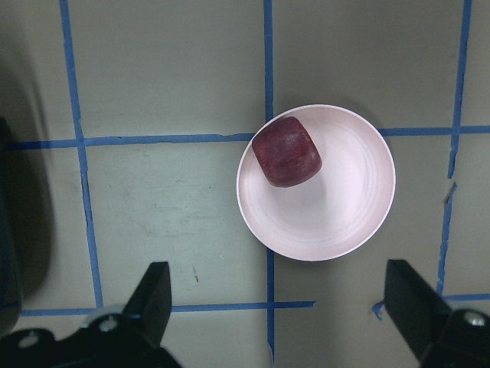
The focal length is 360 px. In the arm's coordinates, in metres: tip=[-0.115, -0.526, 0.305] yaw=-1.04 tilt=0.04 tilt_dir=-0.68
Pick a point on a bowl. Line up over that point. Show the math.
Bowl: pixel (318, 218)
Spot straight below the gripper: (256, 169)
Offset right in the image ≈ 0.081 m
Offset up in the image ≈ -0.070 m
Image right, in the arm's axes = (cos(yaw), sin(yaw)) = (cos(-1.04), sin(-1.04)) = (0.506, -0.862)
Image up, in the arm's axes = (-sin(yaw), cos(yaw)) = (0.862, 0.506)
Move = offset right · image right + offset up · image up = 0.081 · (0.506, -0.862) + (-0.070) · (0.862, 0.506) = (-0.019, -0.105) m
New position = tip + move = (-0.115, -0.526) + (-0.019, -0.105) = (-0.134, -0.631) m
Length of the move = √((-0.019)² + (-0.105)²) = 0.107 m
Lined up to begin with (within 0.02 m)? 0.107 ≥ 0.02, so no
